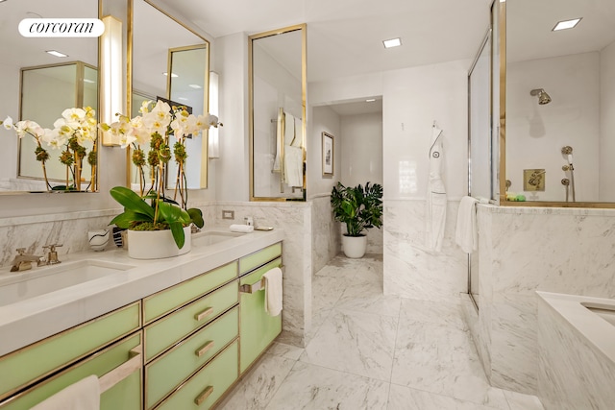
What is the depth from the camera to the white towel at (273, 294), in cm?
186.8
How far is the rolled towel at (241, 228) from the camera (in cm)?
203.3
